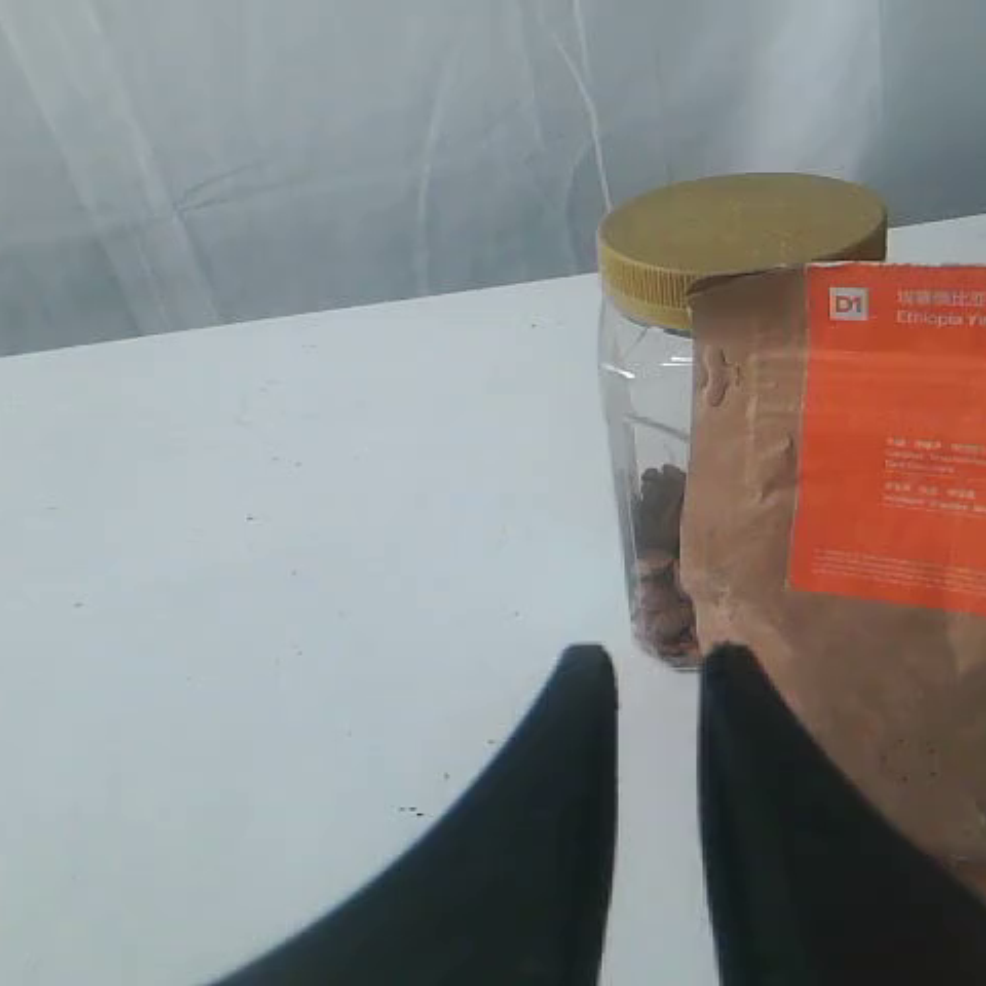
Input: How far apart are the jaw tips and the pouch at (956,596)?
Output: The straight-line distance between the gripper tips and the pouch at (956,596) is 151 mm.
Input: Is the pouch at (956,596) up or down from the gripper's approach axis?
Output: For pointing at the pouch at (956,596), the required vertical shift in gripper coordinates is down.
